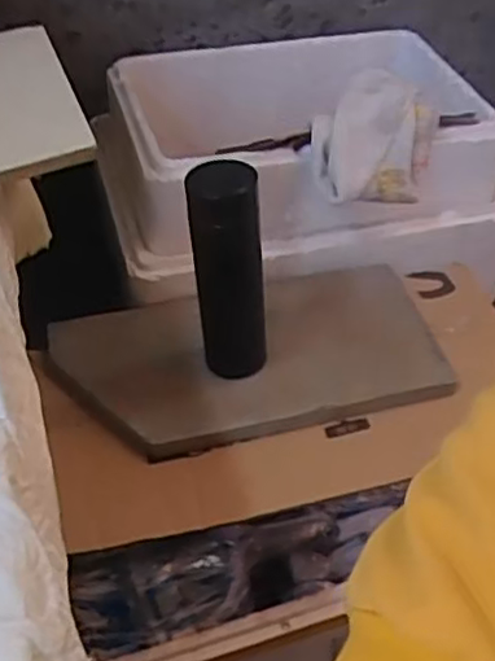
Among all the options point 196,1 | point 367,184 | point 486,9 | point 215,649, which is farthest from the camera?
point 486,9

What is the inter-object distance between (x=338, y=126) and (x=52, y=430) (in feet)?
1.365

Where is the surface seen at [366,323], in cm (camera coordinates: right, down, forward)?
(12.7, -0.7, 83.0)

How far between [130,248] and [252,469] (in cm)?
29.4

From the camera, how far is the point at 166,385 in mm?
768

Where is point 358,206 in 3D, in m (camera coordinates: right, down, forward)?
(0.123, -0.137, 0.867)

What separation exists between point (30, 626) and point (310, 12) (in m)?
0.841

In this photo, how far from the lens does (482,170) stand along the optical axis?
895mm

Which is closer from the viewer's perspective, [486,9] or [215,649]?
[215,649]

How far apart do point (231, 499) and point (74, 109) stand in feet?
1.154

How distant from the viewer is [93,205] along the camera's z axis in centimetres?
88.9

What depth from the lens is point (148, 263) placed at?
0.842m

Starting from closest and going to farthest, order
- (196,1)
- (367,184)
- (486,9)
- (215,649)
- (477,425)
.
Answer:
(477,425)
(215,649)
(367,184)
(196,1)
(486,9)

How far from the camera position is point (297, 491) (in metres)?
0.678

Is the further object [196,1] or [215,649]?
[196,1]

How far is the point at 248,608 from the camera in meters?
0.745

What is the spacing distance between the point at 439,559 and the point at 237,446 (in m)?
0.439

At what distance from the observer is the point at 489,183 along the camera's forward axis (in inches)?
35.61

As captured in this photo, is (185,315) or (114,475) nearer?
(114,475)

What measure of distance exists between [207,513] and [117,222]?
372 mm

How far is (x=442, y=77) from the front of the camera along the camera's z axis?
3.163 feet

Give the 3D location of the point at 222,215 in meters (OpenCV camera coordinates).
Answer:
(-0.021, -0.094, 0.646)

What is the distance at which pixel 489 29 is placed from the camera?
3.565 feet
